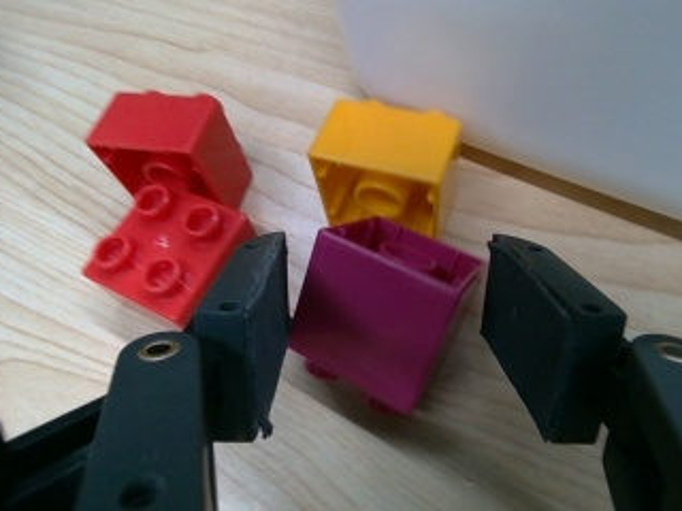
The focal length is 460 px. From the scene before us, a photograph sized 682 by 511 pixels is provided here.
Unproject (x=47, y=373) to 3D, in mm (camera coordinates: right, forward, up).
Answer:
(-78, 125, -32)

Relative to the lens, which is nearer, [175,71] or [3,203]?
[3,203]

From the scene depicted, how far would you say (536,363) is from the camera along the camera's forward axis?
0.076 meters

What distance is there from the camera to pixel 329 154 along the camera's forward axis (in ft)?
0.347

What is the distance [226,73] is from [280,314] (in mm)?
119

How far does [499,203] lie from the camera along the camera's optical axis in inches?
5.06

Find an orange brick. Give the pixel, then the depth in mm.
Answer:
(384, 165), 102 mm

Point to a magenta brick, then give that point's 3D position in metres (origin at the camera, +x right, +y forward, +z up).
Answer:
(380, 320), at (0.007, 0.080, -0.011)

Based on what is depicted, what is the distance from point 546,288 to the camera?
0.074m

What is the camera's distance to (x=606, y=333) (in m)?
0.066

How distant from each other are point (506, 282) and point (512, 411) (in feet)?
0.114

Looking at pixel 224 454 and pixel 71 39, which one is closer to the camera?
pixel 224 454

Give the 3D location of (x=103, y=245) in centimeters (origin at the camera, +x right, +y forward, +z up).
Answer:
(-5.8, 11.3, 0.2)

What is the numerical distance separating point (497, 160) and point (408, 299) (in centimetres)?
7.7

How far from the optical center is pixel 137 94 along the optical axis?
12.6cm

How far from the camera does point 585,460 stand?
0.314 ft

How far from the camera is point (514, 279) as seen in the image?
8.3 centimetres

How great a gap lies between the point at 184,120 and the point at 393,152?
0.055 metres

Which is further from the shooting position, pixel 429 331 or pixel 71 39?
pixel 71 39
